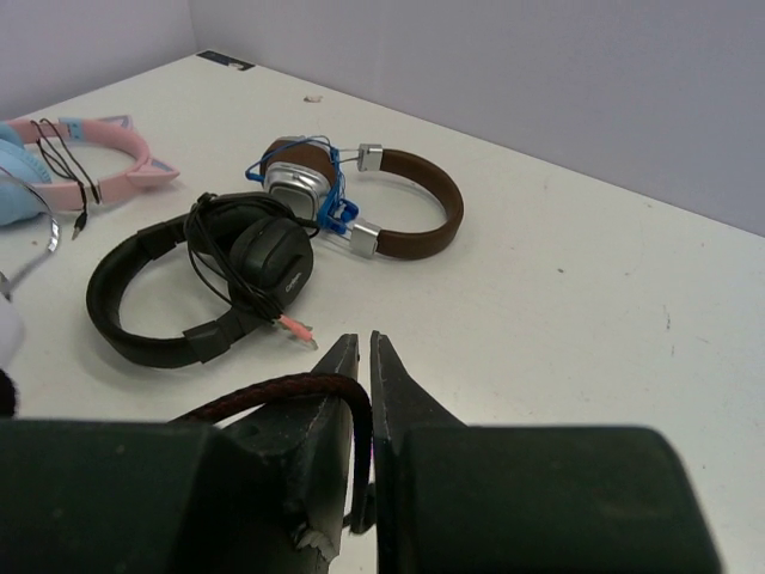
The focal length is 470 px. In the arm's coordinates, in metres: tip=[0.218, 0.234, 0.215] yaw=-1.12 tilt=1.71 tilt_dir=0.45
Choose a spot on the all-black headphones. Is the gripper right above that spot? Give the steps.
All-black headphones: at (256, 242)
Spot straight below the gripper: (350, 558)
Error right in the image ~ -0.087 m
Error up in the image ~ 0.201 m
Image right, in the arm's axes = (cos(yaw), sin(yaw)) = (cos(-1.12), sin(-1.12)) = (0.436, -0.900)
Image up, in the arm's axes = (-sin(yaw), cos(yaw)) = (0.900, 0.436)
Move = error right * image right + error up * image up = -0.087 * (0.436, -0.900) + 0.201 * (0.900, 0.436) = (0.143, 0.166) m
New position = tip + move = (0.218, 0.234) + (0.143, 0.166) = (0.361, 0.400) m
Distance to move = sqrt(0.143**2 + 0.166**2) = 0.219 m
Lined up (within 0.02 m)? 0.219 >= 0.02, so no
